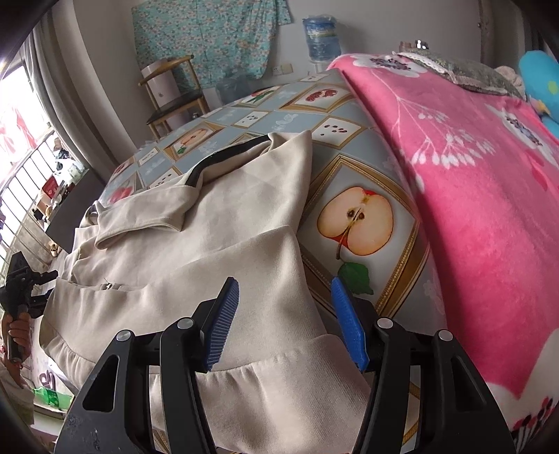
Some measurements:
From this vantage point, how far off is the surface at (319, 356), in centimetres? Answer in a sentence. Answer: It's about 9.4 cm away.
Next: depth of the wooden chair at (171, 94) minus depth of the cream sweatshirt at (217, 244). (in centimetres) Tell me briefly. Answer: by 115.0 cm
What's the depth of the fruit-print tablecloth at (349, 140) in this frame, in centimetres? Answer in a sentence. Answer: Its depth is about 23.3 cm.
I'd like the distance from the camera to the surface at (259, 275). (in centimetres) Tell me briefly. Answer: About 14.4 cm from the camera.
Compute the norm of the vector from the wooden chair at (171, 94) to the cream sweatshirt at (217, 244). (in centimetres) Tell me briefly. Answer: Somewhere around 182.5 cm.
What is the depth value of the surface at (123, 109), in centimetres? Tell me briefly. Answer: 110.0 cm from the camera.
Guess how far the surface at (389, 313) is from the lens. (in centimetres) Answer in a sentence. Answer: Its depth is about 12.1 cm.
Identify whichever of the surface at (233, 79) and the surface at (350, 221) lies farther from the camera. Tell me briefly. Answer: Probably the surface at (233, 79).
